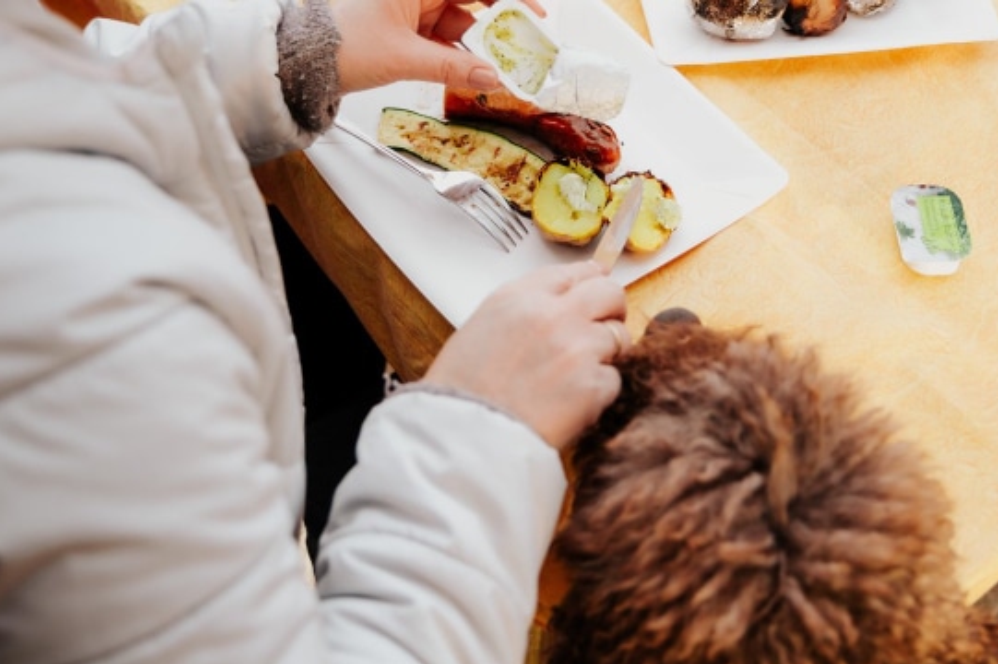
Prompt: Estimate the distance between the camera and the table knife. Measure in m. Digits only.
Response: 0.809

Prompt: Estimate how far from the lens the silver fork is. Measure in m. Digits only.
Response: 0.859

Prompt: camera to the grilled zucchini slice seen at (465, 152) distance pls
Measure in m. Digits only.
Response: 0.902

